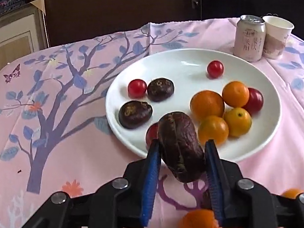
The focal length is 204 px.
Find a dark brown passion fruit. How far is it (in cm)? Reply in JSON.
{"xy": [181, 146], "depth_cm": 10.5}
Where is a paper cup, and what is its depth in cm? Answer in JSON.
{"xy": [277, 36], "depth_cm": 38.6}
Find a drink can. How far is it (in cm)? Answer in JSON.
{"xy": [250, 37], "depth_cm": 38.1}
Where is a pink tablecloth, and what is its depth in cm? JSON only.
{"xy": [53, 89], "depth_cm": 34.0}
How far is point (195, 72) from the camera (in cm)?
37.1
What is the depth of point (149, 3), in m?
1.00
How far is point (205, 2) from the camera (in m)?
1.00
